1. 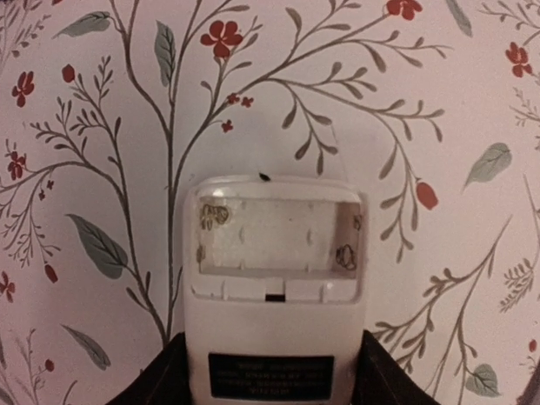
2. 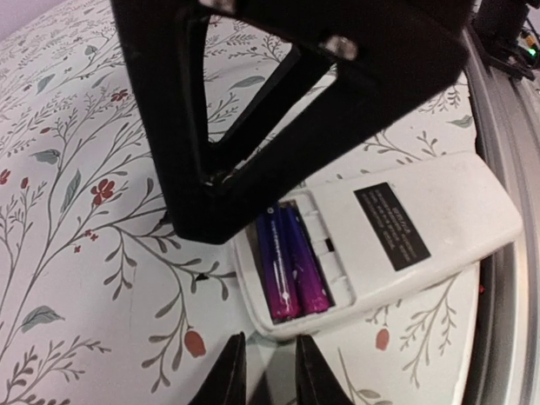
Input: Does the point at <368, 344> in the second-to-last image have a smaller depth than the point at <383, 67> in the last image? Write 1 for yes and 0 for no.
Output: 0
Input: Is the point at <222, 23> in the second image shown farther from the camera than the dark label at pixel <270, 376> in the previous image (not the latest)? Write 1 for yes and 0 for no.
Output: 1
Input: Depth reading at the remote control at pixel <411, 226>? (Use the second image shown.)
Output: Approx. 4 inches
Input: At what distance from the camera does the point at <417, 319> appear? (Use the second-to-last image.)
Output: Approx. 4 inches
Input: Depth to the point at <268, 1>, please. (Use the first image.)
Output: Approx. 4 inches
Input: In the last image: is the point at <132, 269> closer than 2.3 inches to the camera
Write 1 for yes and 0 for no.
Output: 0
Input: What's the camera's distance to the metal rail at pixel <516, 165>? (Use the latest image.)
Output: Approx. 6 inches
